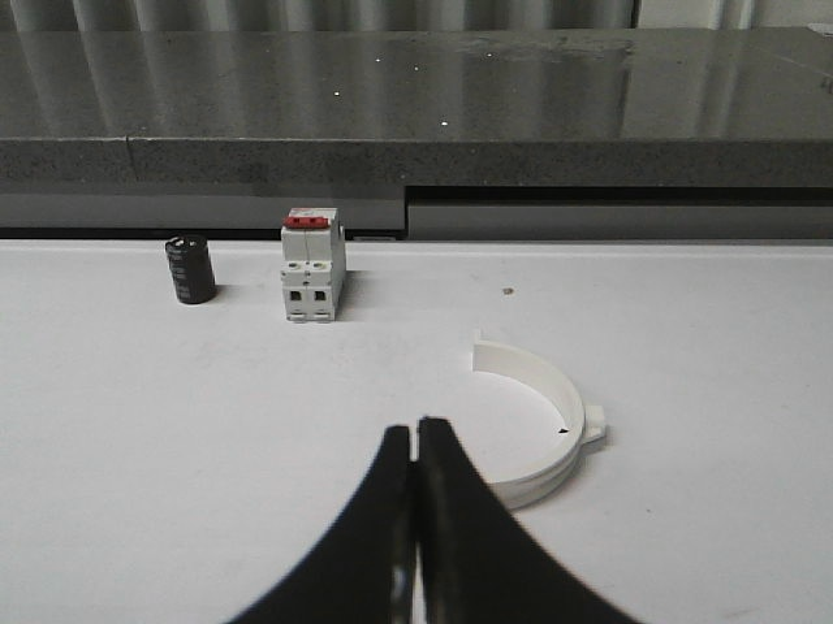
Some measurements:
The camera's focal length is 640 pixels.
Query: If the white breaker and the black cylinder at (189, 260) traded places in a tray, with the black cylinder at (189, 260) moving to where the white breaker is, which way in the image would the black cylinder at (189, 260) move, right or left? Return JSON.
Result: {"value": "right"}
Query: If someone meant to list the black cylinder at (189, 260) and the white breaker from left to right but mistakenly went right to left, which would they name first, the white breaker or the black cylinder at (189, 260)? Return JSON.
Result: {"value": "the white breaker"}
